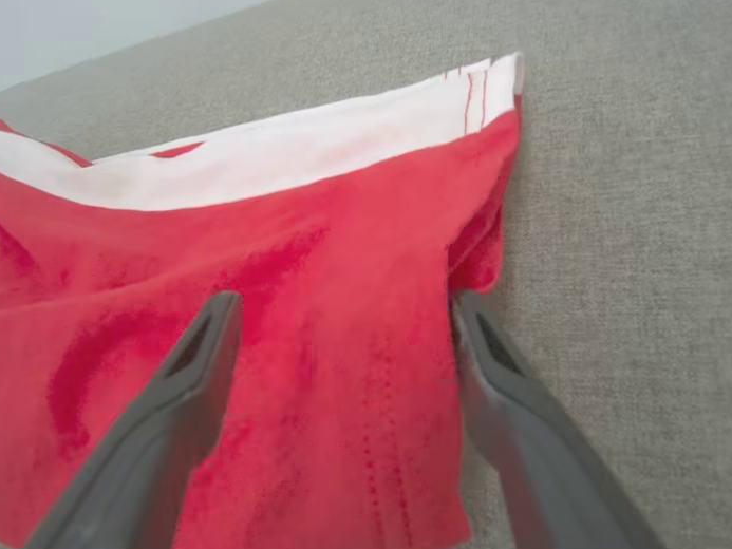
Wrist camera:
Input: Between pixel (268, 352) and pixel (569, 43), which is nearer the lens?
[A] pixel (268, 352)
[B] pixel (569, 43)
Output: [A] pixel (268, 352)
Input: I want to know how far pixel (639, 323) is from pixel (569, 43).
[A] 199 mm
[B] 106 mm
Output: [B] 106 mm
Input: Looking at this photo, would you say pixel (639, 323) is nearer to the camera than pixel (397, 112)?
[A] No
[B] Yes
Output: [B] Yes
